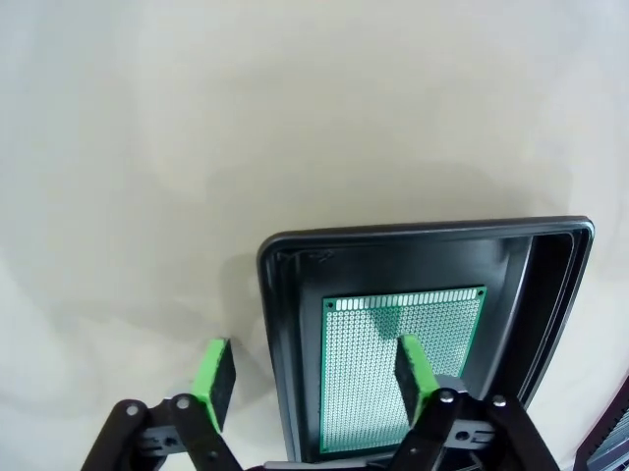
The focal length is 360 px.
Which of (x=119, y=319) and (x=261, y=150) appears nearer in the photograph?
(x=261, y=150)

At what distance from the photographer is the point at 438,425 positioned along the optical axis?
8.7cm

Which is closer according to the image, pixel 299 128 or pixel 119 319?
pixel 299 128

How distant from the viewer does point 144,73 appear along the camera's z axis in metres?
0.107

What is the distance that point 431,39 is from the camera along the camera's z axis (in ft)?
0.366

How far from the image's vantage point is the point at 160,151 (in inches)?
4.71

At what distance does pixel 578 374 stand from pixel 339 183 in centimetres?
24.8

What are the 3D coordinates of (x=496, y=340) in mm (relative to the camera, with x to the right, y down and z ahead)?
(102, 57, 174)

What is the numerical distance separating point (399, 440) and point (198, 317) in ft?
0.513

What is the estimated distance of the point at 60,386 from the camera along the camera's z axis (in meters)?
0.164

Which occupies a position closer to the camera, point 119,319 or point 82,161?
point 82,161

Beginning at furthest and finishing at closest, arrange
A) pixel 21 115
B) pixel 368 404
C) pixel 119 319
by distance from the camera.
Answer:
pixel 368 404
pixel 119 319
pixel 21 115

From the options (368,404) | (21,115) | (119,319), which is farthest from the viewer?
(368,404)

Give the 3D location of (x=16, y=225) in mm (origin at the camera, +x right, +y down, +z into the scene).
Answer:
(-139, -7, 123)

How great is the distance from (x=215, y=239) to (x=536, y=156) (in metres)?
0.143

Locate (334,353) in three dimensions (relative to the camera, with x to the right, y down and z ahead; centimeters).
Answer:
(1.0, 5.5, 16.5)

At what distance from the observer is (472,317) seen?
0.165m

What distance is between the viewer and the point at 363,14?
106 mm

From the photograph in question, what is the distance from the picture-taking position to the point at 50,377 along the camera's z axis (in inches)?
6.33

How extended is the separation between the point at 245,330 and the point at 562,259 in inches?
5.85

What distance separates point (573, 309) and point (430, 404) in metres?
0.150

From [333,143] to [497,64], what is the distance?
0.076 meters

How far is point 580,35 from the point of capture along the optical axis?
0.110m
